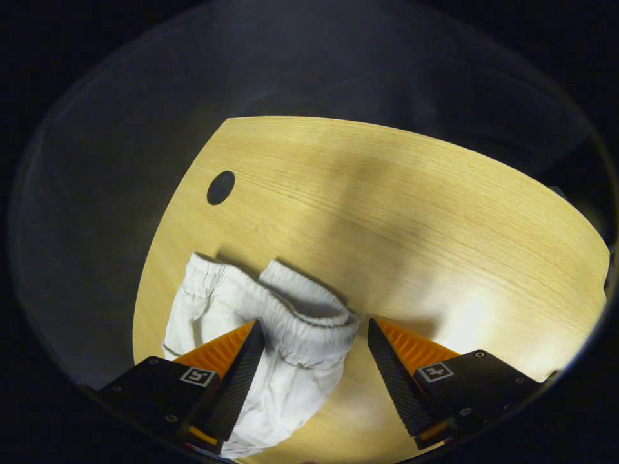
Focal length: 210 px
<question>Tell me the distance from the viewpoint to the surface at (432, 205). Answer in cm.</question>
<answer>15.5</answer>
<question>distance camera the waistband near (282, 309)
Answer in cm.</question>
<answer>14.3</answer>
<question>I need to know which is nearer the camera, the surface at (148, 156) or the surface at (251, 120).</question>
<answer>surface at (148, 156)</answer>
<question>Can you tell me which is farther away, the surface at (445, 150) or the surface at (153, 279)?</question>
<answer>surface at (153, 279)</answer>
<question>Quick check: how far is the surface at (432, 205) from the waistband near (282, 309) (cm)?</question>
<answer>15.7</answer>
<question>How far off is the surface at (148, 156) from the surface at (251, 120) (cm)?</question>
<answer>19.1</answer>
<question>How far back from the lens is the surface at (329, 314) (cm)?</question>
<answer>14.6</answer>
